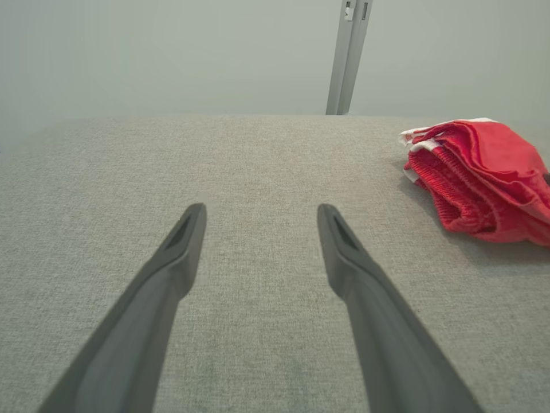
The depth of the garment at (x=488, y=172) is 20.0 centimeters.
The depth of pixel (x=255, y=137) is 35.5 centimeters.
The depth of pixel (x=116, y=132) is 36.8 centimeters.
The depth of pixel (x=291, y=68) is 69.1 centimeters.
The depth of pixel (x=178, y=276) is 7.7 centimeters.
The depth of pixel (x=152, y=110) is 72.9 centimeters.
